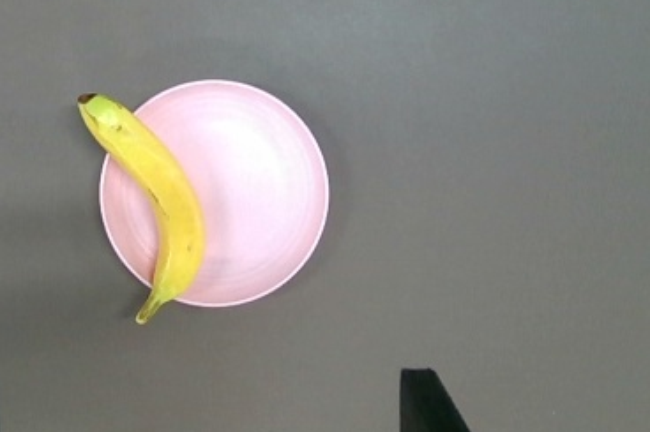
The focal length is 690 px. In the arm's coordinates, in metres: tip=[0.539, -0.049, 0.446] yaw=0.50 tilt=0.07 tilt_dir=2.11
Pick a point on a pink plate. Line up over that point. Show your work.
Pink plate: at (249, 157)
Where the gripper would land: (229, 179)
Gap right in the image ≈ 0.019 m
Gap up in the image ≈ 0.019 m
Image right, in the arm's axes = (cos(yaw), sin(yaw)) = (cos(0.50), sin(0.50)) = (0.878, 0.479)
Image up, in the arm's axes = (-sin(yaw), cos(yaw)) = (-0.479, 0.878)
Move = gap right × image right + gap up × image up = 0.019 × (0.878, 0.479) + 0.019 × (-0.479, 0.878) = (0.008, 0.026) m
Goal = tip + move = (0.539, -0.049) + (0.008, 0.026) = (0.547, -0.023) m
Length of the move = √(0.008² + 0.026²) = 0.027 m
Lined up already (within 0.02 m)? 0.027 ≥ 0.02, so no
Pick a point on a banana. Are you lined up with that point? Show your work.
Banana: at (120, 133)
Where the gripper would land: (229, 179)
Gap right in the image ≈ -0.086 m
Gap up in the image ≈ 0.046 m
Image right, in the arm's axes = (cos(yaw), sin(yaw)) = (cos(0.50), sin(0.50)) = (0.878, 0.479)
Image up, in the arm's axes = (-sin(yaw), cos(yaw)) = (-0.479, 0.878)
Move = gap right × image right + gap up × image up = -0.086 × (0.878, 0.479) + 0.046 × (-0.479, 0.878) = (-0.098, -0.001) m
Goal = tip + move = (0.539, -0.049) + (-0.098, -0.001) = (0.441, -0.050) m
Length of the move = √((-0.098)² + (-0.001)²) = 0.098 m
Lined up (within 0.02 m)? 0.098 ≥ 0.02, so no
